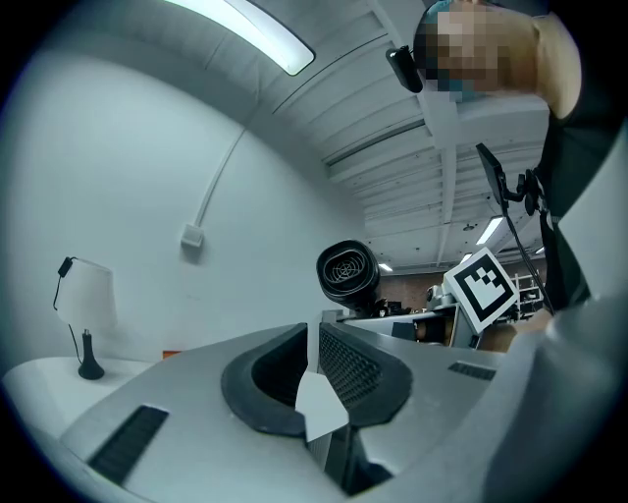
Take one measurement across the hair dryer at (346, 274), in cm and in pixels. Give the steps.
Physical size ≈ 7.4 cm
Opposite edges: (316, 268), (379, 281)
Size in pixels = √((379 - 316)² + (281 - 268)²) = 64 px
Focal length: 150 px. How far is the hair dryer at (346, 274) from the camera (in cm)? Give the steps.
Distance = focal length × physical size / size in pixels = 150 × 7.4 / 64 = 17.3 cm
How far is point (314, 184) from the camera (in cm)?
135.9
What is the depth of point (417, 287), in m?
4.977
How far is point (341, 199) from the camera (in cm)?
176.1
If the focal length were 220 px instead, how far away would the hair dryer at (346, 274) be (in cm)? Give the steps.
Distance = focal length × physical size / size in pixels = 220 × 7.4 / 64 = 25.4 cm
